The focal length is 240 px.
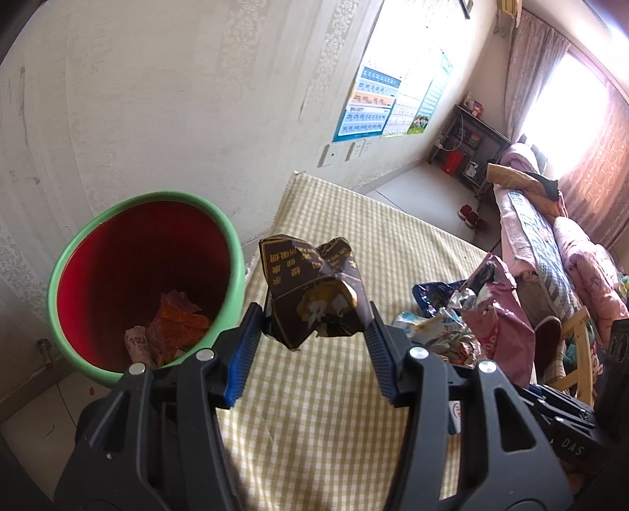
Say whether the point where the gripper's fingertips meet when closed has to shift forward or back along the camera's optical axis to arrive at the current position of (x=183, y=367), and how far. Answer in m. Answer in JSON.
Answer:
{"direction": "back", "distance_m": 0.068}

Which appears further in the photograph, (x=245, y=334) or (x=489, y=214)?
(x=489, y=214)

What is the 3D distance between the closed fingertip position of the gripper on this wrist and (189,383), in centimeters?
8.3

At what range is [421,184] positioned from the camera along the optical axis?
174.4cm

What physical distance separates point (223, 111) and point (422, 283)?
452 millimetres

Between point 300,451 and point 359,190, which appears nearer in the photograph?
point 300,451

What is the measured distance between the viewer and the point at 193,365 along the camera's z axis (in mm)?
64

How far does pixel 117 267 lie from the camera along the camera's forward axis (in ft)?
0.90

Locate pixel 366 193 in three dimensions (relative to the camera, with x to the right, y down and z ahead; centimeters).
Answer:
(31.1, -31.2, 135.1)

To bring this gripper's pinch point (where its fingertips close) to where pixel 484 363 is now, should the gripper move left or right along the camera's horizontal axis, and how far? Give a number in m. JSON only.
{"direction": "right", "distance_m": 0.060}

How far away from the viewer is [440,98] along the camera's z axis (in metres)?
1.31

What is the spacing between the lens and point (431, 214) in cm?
147.2

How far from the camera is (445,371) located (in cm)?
6.0

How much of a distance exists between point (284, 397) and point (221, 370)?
0.16 m

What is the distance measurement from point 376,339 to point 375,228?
32.6cm

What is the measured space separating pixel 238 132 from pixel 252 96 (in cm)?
8.5

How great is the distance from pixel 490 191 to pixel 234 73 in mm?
2539

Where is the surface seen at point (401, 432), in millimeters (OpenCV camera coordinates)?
(92, 191, 182)

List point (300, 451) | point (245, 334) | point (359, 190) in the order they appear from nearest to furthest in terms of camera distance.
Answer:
point (245, 334) → point (300, 451) → point (359, 190)

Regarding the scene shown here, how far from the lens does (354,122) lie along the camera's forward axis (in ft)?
2.53

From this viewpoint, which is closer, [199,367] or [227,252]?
[199,367]

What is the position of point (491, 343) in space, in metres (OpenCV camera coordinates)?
(0.121, 0.065, 0.120)

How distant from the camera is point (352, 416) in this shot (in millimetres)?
191

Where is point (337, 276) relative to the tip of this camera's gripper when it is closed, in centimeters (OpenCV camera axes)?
(1.0, -2.3, -3.3)

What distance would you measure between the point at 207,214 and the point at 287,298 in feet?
0.68

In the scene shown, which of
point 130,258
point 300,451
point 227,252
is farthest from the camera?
point 130,258

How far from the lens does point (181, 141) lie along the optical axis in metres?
0.36
